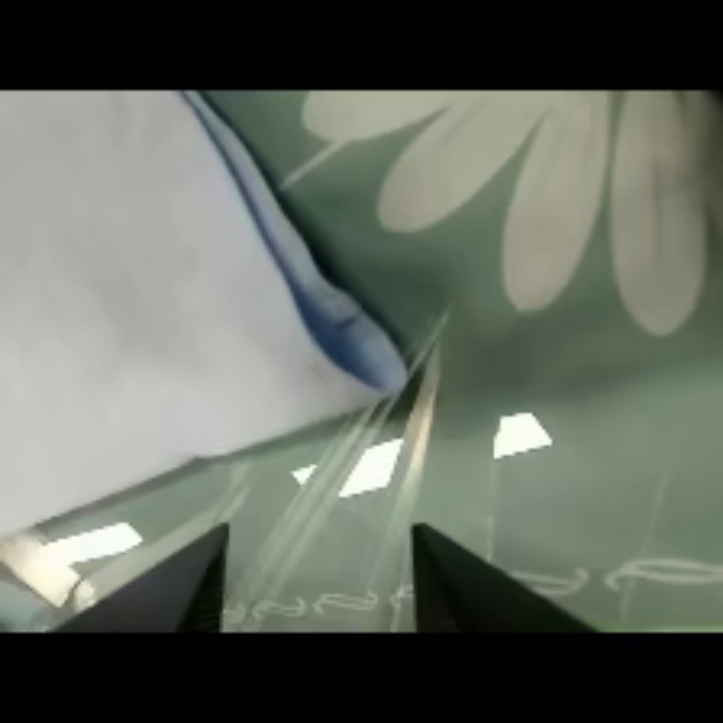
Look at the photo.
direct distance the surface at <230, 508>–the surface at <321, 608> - 2.2 in.
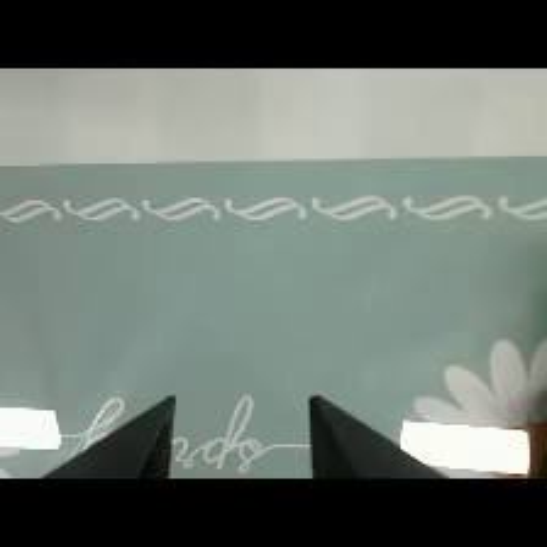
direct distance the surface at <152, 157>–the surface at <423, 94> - 4.4 in.
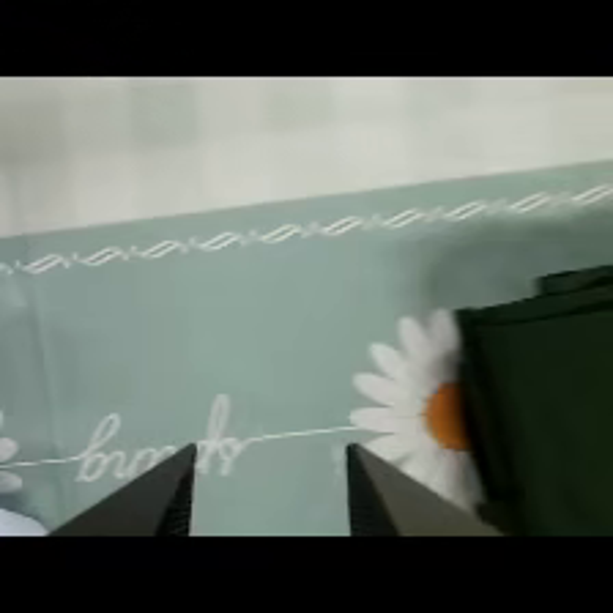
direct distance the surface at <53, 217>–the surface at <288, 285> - 5.9 in.
